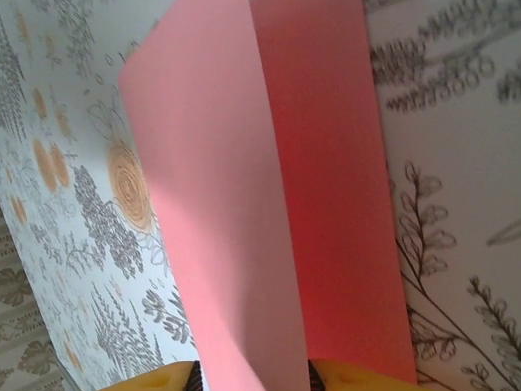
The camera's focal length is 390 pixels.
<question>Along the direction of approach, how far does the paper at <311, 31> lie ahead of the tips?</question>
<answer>About 0.019 m along the axis.</answer>
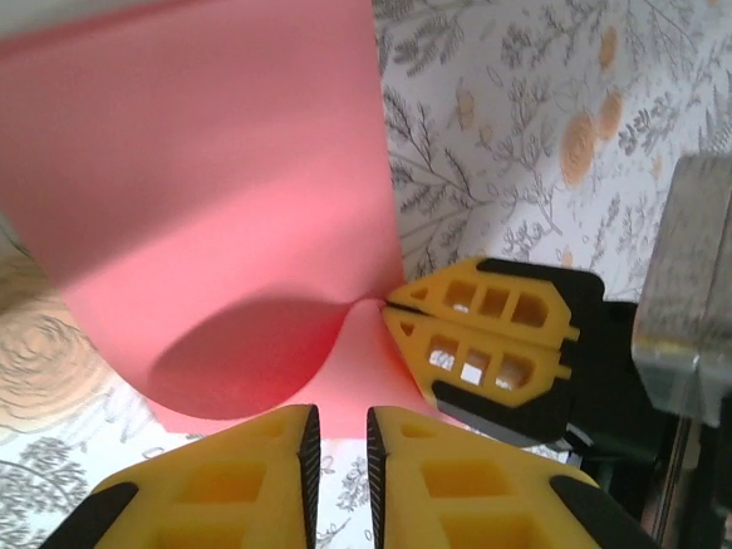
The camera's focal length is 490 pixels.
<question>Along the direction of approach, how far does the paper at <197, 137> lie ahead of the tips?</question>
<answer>About 0.051 m along the axis.</answer>
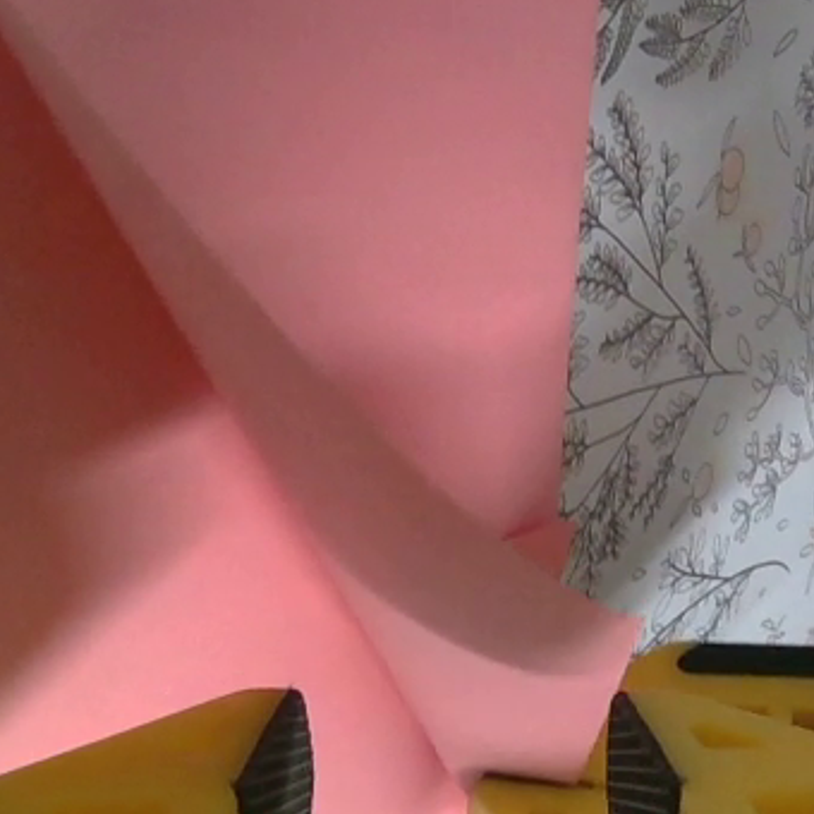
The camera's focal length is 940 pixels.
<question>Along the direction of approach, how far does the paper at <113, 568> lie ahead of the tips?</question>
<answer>About 0.015 m along the axis.</answer>
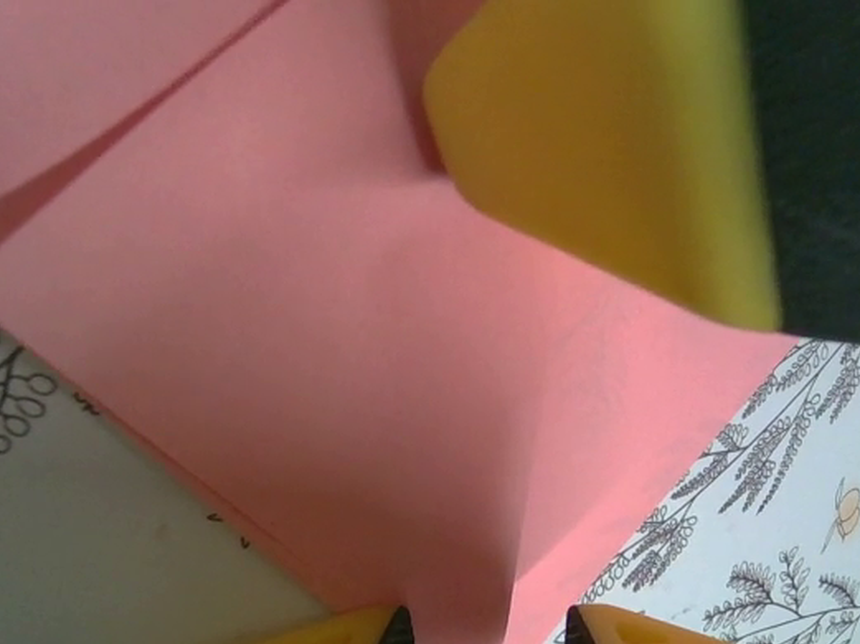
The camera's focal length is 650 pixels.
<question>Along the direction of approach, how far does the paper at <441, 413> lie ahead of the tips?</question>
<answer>About 0.009 m along the axis.</answer>
